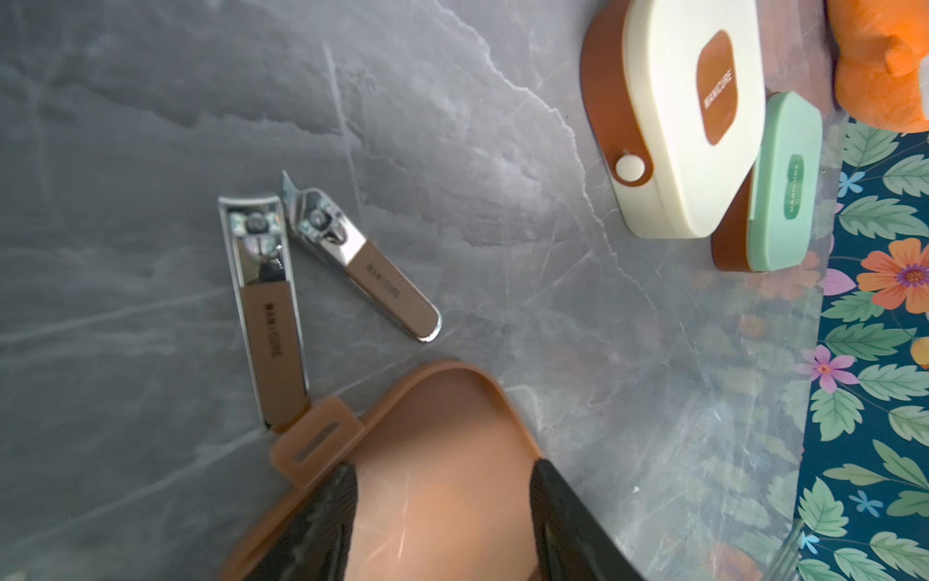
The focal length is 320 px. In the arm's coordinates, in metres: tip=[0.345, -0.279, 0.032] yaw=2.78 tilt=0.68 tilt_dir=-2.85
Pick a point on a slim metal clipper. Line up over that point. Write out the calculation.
Slim metal clipper: at (321, 226)
Spot straight below the gripper: (422, 450)
Offset right in the image ~ -0.031 m
Offset up in the image ~ 0.067 m
Image right, in the arm's axes = (cos(yaw), sin(yaw)) = (cos(2.78), sin(2.78)) = (-0.935, 0.354)
Image up, in the arm's axes = (-sin(yaw), cos(yaw)) = (-0.354, -0.935)
Move = offset right * image right + offset up * image up = -0.031 * (-0.935, 0.354) + 0.067 * (-0.354, -0.935) = (0.005, -0.074) m
Goal = tip + move = (0.345, -0.279) + (0.005, -0.074) = (0.350, -0.353) m
Distance to move = sqrt(0.005**2 + (-0.074)**2) = 0.074 m
Lined up to begin with (within 0.02 m)? 0.074 >= 0.02, so no
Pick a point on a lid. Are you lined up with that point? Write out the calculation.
Lid: at (791, 146)
Spot straight below the gripper: (422, 450)
Offset right in the image ~ 0.253 m
Offset up in the image ~ 0.129 m
Image right, in the arm's axes = (cos(yaw), sin(yaw)) = (cos(2.78), sin(2.78)) = (-0.935, 0.354)
Image up, in the arm's axes = (-sin(yaw), cos(yaw)) = (-0.354, -0.935)
Move = offset right * image right + offset up * image up = 0.253 * (-0.935, 0.354) + 0.129 * (-0.354, -0.935) = (-0.282, -0.031) m
Goal = tip + move = (0.345, -0.279) + (-0.282, -0.031) = (0.063, -0.310) m
Distance to move = sqrt((-0.282)**2 + (-0.031)**2) = 0.284 m
Lined up (within 0.02 m)? 0.284 >= 0.02, so no
